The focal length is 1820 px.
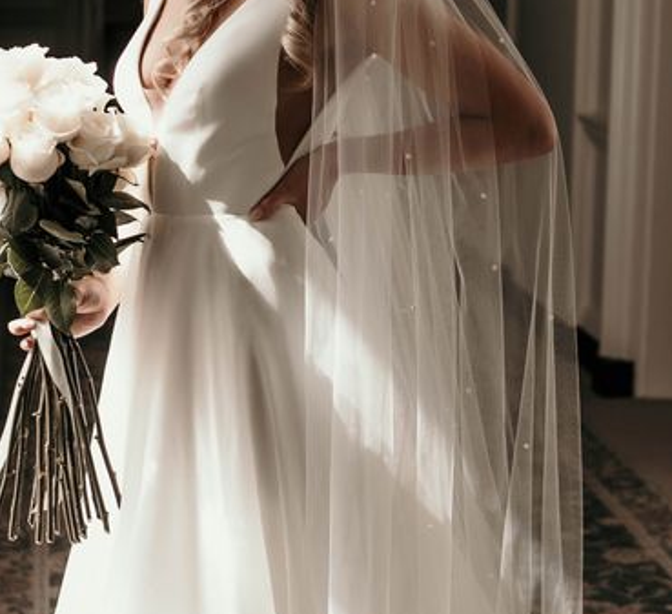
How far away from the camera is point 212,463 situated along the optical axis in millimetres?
2883

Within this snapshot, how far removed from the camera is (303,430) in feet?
9.56

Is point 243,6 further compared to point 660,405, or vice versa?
point 660,405

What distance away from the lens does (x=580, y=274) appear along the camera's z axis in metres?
7.64

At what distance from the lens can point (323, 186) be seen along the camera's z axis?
2807 millimetres

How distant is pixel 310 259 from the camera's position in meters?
2.88

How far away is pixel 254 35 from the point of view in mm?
2763

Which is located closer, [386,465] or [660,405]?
[386,465]

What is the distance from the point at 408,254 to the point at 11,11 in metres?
8.95

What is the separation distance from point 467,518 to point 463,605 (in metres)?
0.15

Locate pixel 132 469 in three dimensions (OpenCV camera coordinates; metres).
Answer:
(-0.32, 0.26, 2.91)

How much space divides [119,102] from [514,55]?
0.68 metres

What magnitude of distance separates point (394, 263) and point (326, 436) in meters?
0.29

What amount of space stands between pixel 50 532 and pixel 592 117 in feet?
16.2

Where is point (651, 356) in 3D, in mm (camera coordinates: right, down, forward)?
(1227, 192, 7040)

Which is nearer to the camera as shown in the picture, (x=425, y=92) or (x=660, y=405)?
(x=425, y=92)

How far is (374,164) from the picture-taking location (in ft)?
9.20

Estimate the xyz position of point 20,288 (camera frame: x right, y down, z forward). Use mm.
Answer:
(-471, -28, 2752)

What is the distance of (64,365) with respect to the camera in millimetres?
2814

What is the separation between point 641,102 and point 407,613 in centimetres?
434

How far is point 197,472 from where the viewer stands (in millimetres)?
2887
